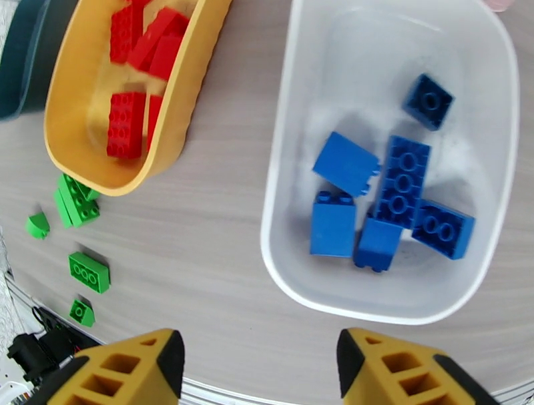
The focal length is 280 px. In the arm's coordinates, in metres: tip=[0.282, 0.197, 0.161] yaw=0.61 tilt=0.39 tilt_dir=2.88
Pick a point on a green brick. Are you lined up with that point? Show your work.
Green brick: pixel (91, 273)
Where the gripper would land: (309, 245)
Gap right in the image ≈ -0.258 m
Gap up in the image ≈ -0.067 m
Image right, in the arm's axes = (cos(yaw), sin(yaw)) = (cos(0.61), sin(0.61)) = (0.820, 0.573)
Image up, in the arm's axes = (-sin(yaw), cos(yaw)) = (-0.573, 0.820)
Move = gap right * image right + gap up * image up = -0.258 * (0.820, 0.573) + (-0.067) * (-0.573, 0.820) = (-0.173, -0.203) m
New position = tip + move = (0.282, 0.197) + (-0.173, -0.203) = (0.109, -0.006) m
Distance to move = sqrt((-0.173)^2 + (-0.203)^2) = 0.267 m
Lined up (within 0.02 m)? 0.267 >= 0.02, so no
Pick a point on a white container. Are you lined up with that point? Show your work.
White container: pixel (356, 54)
Where the gripper would land: (309, 245)
Gap right in the image ≈ 0.036 m
Gap up in the image ≈ 0.148 m
Image right, in the arm's axes = (cos(yaw), sin(yaw)) = (cos(0.61), sin(0.61)) = (0.820, 0.573)
Image up, in the arm's axes = (-sin(yaw), cos(yaw)) = (-0.573, 0.820)
Move = gap right * image right + gap up * image up = 0.036 * (0.820, 0.573) + 0.148 * (-0.573, 0.820) = (-0.055, 0.142) m
New position = tip + move = (0.282, 0.197) + (-0.055, 0.142) = (0.227, 0.339) m
Distance to move = sqrt((-0.055)^2 + 0.142^2) = 0.152 m
Lined up (within 0.02 m)? 0.152 >= 0.02, so no
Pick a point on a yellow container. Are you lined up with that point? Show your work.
Yellow container: pixel (86, 79)
Where the gripper would land: (309, 245)
Gap right in the image ≈ -0.232 m
Gap up in the image ≈ 0.160 m
Image right, in the arm's axes = (cos(yaw), sin(yaw)) = (cos(0.61), sin(0.61)) = (0.820, 0.573)
Image up, in the arm's axes = (-sin(yaw), cos(yaw)) = (-0.573, 0.820)
Move = gap right * image right + gap up * image up = -0.232 * (0.820, 0.573) + 0.160 * (-0.573, 0.820) = (-0.282, -0.002) m
New position = tip + move = (0.282, 0.197) + (-0.282, -0.002) = (0.000, 0.195) m
Distance to move = sqrt((-0.282)^2 + (-0.002)^2) = 0.282 m
Lined up (within 0.02 m)? 0.282 >= 0.02, so no
